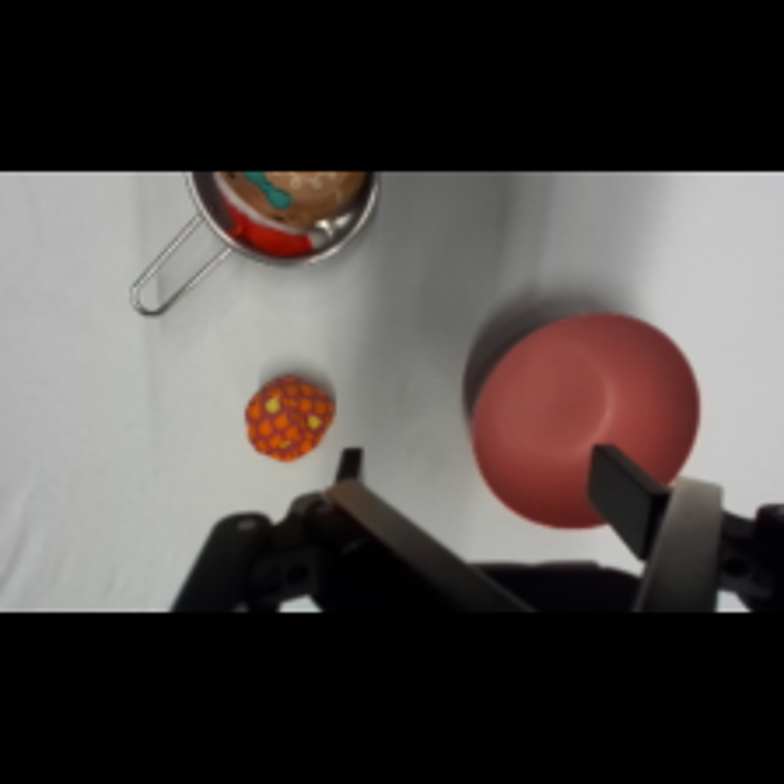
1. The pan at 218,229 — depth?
Approximately 30 cm
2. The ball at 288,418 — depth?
Approximately 33 cm
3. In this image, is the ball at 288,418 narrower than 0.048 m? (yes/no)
No
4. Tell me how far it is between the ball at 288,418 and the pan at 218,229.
Approximately 15 cm
